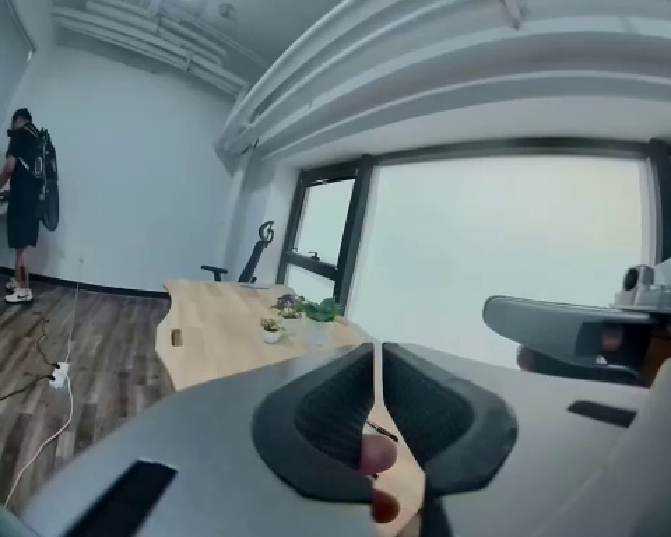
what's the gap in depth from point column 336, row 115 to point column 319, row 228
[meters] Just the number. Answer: 0.59
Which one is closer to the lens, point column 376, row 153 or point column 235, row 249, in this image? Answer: point column 376, row 153
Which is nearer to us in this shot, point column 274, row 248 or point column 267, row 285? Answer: point column 267, row 285
